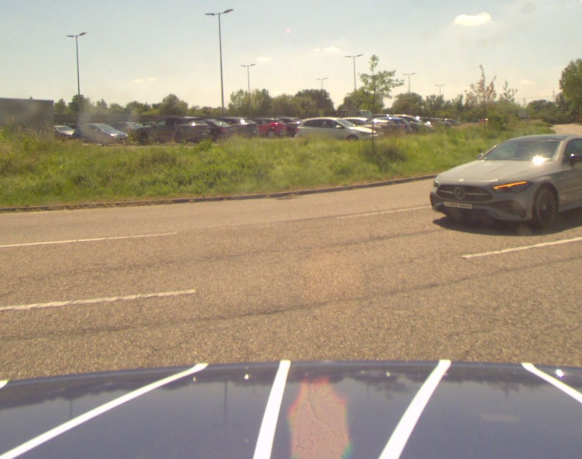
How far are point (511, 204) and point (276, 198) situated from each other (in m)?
6.62

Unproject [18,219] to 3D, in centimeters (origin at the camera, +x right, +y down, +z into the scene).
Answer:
(-636, -27, 1112)

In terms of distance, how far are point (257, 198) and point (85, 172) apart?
5.08 meters

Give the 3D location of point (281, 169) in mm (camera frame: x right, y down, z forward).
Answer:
(-308, -1907, 14950)

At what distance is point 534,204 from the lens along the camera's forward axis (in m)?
7.33

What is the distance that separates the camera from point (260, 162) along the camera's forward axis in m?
15.3

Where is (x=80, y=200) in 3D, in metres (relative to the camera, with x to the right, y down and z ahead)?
(-5.45, -0.78, 12.23)

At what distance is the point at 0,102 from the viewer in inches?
717

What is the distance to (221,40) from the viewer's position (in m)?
35.1

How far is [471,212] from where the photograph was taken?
788 centimetres

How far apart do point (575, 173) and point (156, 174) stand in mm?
10545

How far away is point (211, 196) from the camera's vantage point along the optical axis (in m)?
12.8

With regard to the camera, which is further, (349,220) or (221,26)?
(221,26)

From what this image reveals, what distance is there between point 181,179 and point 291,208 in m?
3.98

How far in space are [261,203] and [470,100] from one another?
21.4 meters

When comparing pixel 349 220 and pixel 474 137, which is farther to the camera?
pixel 474 137

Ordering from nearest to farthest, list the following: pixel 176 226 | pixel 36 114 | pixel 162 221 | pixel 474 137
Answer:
pixel 176 226 → pixel 162 221 → pixel 36 114 → pixel 474 137

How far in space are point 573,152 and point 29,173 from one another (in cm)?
1353

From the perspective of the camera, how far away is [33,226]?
10058mm

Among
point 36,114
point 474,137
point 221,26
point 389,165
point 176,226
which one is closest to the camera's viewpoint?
point 176,226

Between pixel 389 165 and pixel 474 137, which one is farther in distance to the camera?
pixel 474 137

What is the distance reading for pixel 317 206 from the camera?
1176 centimetres

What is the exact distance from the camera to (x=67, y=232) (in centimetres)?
934
